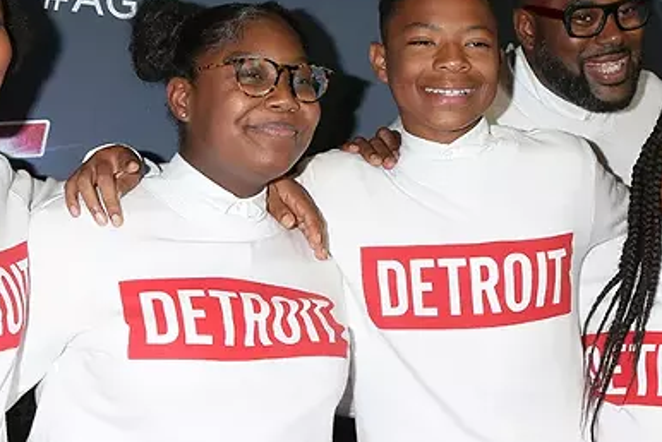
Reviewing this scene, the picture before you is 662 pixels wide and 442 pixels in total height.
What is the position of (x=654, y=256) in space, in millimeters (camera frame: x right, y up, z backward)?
(497, -54, -2046)

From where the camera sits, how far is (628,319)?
80.0 inches

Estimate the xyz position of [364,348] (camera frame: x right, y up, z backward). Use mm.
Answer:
(51, -194, -2039)

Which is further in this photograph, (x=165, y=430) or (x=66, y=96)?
(x=66, y=96)

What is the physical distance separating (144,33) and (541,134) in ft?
2.14

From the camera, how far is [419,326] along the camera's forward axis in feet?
6.56

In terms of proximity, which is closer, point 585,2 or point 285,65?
point 285,65

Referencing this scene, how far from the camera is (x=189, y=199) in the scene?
1968mm

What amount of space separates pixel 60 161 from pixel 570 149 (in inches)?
43.3

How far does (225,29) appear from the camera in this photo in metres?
1.99

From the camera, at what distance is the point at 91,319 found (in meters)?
1.89

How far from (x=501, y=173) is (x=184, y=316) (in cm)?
56

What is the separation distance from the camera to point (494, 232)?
203 centimetres

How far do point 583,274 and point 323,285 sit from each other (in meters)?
0.46

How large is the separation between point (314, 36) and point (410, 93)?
32.4 inches

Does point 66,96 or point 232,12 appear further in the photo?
point 66,96

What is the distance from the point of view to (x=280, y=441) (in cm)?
186

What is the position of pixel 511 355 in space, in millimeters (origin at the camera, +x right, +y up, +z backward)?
(270, -201, -1993)

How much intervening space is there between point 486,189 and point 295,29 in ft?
1.23

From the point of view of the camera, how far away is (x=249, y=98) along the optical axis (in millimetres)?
1947

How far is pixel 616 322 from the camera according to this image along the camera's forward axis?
2046mm
